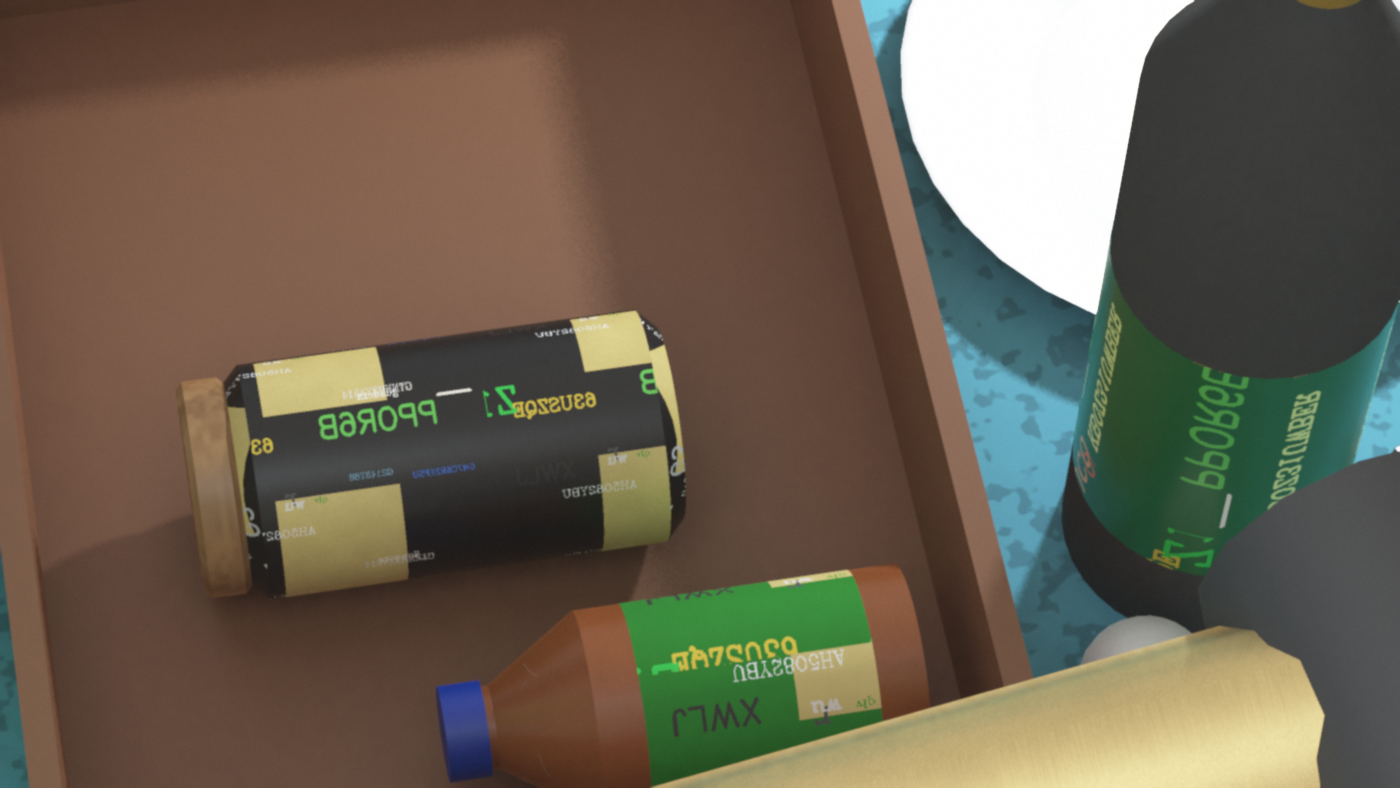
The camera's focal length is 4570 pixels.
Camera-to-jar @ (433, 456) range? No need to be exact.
141 centimeters

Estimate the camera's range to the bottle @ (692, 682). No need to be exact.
138 centimeters

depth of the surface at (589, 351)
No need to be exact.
143 centimeters

